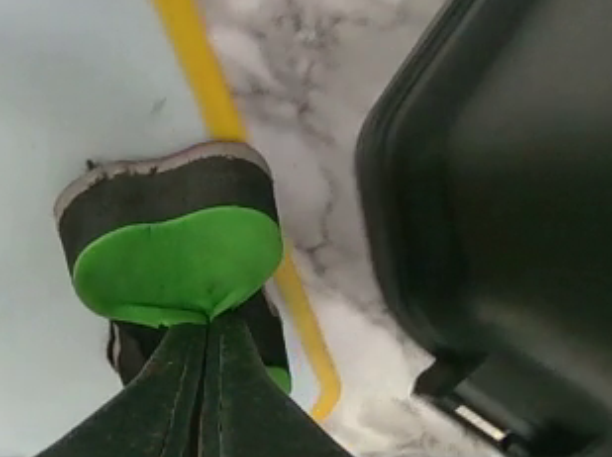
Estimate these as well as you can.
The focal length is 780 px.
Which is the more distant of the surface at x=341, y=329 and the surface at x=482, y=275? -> surface at x=341, y=329
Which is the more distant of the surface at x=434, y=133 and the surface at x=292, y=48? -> surface at x=292, y=48
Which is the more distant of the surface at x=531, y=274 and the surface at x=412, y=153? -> surface at x=412, y=153
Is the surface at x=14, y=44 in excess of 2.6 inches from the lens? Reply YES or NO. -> YES.
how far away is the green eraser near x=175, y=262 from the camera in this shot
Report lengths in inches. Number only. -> 5.1
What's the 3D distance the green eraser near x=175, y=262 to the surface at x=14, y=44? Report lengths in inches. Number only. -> 1.7
